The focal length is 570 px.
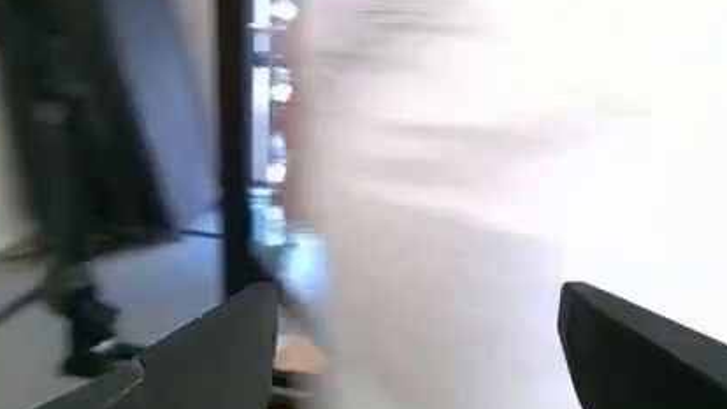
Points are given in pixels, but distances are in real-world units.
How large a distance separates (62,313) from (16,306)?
183.6 cm

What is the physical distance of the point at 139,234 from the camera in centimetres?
292.8

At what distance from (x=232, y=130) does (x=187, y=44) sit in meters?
2.65

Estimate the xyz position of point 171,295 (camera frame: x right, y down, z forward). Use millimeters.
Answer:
(-825, 393, 2437)

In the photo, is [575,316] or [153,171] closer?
[575,316]

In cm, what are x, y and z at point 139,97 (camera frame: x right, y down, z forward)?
(-105.2, -50.3, 268.3)

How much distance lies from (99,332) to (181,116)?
235.6 centimetres

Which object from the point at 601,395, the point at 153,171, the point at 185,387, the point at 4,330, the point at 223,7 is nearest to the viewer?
the point at 185,387

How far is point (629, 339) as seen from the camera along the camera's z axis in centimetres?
8.2

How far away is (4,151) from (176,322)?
1.23 metres

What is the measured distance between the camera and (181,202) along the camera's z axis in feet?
9.87

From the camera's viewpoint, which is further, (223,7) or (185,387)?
(223,7)

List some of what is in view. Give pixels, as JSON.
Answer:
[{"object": "white bag", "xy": [513, 160]}]

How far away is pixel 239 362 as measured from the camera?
8.2 cm

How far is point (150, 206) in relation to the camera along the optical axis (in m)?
2.86

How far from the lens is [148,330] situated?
7.190 feet

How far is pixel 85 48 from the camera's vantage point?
8.395 ft

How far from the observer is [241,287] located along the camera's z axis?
73.3 centimetres
